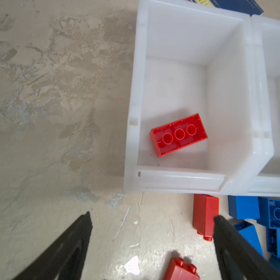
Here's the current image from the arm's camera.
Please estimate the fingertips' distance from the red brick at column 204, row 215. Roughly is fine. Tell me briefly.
Looks like 10 cm.
